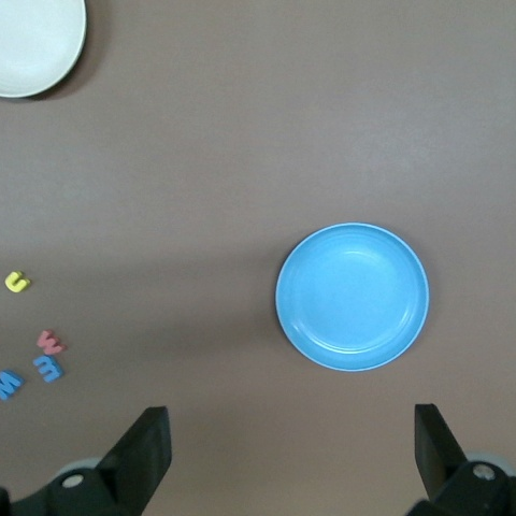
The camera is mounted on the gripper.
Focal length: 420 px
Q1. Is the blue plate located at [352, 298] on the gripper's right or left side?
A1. Right, judging by the image.

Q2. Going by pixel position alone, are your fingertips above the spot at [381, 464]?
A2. Yes.

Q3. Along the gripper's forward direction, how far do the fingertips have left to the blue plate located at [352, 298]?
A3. Something like 39 centimetres.

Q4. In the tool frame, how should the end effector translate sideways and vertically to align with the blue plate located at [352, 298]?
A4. Go 6 centimetres to the right and 4 centimetres down.

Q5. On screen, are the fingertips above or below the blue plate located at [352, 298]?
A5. The fingertips appear below the blue plate located at [352, 298] in the photo.

